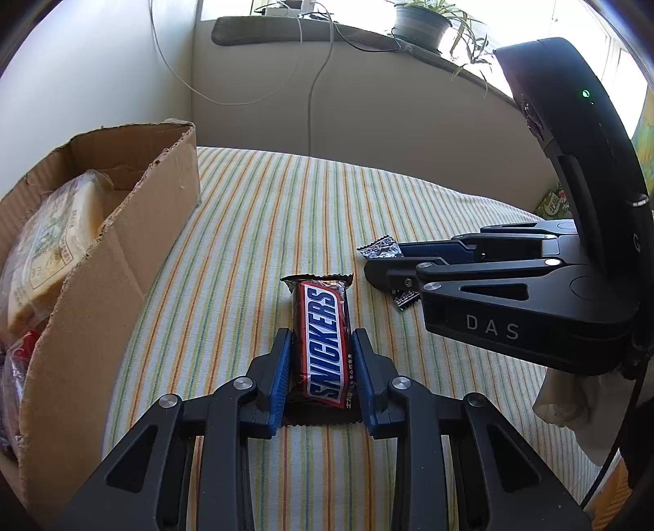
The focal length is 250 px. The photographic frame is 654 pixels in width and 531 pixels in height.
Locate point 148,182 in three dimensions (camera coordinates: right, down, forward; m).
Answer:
(-0.080, -0.041, 0.092)

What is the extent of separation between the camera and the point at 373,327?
0.448 feet

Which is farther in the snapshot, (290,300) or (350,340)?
(290,300)

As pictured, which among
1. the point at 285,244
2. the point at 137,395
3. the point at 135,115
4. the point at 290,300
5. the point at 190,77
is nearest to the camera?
the point at 137,395

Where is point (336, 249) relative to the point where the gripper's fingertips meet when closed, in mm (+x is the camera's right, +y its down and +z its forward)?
(10, -50, 38)

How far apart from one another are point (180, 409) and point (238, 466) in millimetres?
30

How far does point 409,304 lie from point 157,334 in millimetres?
146

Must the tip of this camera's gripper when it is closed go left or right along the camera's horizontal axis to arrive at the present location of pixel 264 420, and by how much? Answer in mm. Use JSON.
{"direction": "left", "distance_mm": 17}

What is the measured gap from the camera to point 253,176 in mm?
205

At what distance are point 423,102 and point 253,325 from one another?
1.966 feet

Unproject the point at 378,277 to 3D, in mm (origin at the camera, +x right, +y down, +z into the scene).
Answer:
(34, 4, 148)

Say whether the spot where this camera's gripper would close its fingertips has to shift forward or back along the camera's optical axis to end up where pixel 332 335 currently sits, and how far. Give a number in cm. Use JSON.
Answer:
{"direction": "back", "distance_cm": 2.1}

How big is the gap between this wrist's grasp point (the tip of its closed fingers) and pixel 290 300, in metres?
0.027

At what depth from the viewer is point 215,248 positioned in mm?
150

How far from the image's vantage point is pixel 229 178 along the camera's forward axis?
199 millimetres

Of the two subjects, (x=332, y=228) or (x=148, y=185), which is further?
(x=332, y=228)

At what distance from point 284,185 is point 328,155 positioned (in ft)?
1.398

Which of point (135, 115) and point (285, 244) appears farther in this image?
point (135, 115)

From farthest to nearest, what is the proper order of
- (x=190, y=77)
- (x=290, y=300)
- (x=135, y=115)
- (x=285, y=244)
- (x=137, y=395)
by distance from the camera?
(x=190, y=77) > (x=135, y=115) > (x=285, y=244) > (x=290, y=300) > (x=137, y=395)

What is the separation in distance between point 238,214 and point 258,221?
0.017 metres

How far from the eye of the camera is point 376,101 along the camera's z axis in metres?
0.461

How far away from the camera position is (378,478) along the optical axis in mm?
83

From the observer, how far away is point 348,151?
1.839 feet

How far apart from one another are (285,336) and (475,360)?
122 millimetres

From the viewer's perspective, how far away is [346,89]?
0.442m

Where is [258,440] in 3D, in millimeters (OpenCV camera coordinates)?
(-27, 72, 88)

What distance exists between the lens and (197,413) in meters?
0.065
